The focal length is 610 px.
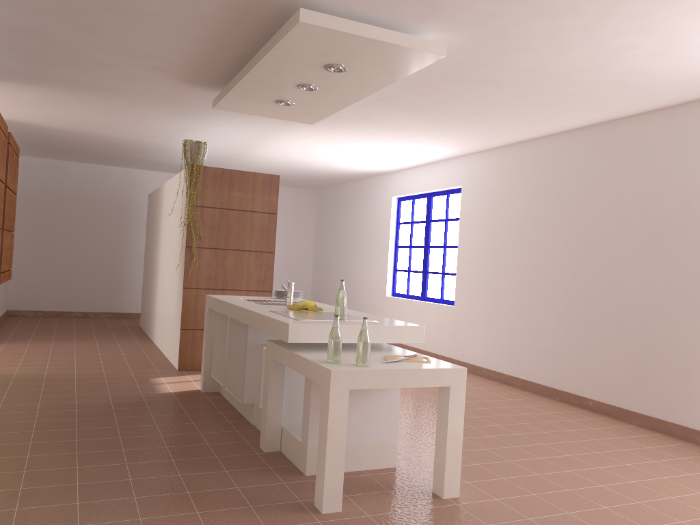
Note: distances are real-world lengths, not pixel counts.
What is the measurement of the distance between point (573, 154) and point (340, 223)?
531cm

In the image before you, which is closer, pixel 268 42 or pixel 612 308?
pixel 268 42

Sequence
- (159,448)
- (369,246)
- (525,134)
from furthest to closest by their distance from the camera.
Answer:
(369,246)
(525,134)
(159,448)

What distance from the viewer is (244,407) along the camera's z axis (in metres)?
4.31

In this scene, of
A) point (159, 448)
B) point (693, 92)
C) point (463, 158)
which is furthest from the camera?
point (463, 158)

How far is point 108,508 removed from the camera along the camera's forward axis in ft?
8.62

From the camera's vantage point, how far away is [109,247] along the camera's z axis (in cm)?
997

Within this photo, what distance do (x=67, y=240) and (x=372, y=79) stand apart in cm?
740

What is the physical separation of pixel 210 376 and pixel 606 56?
12.3 feet

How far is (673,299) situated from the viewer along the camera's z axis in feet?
15.0

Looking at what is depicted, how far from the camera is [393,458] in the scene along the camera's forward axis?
11.2 ft

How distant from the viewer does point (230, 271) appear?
6046mm

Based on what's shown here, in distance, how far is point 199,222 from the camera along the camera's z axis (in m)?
5.91

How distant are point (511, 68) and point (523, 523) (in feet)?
9.23

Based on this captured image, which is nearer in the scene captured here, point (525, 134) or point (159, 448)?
point (159, 448)

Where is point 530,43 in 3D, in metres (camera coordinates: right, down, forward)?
(1.07, -1.30, 3.59)

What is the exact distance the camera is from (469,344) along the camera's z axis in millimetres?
6849

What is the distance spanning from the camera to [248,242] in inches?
241

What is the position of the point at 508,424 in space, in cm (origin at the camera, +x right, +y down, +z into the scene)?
(119, 122, 454)

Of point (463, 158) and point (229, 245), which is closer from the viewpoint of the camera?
point (229, 245)

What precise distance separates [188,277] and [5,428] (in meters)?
2.43

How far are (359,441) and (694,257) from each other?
2.90 metres

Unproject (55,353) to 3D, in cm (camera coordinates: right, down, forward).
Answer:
(-309, 96, 637)
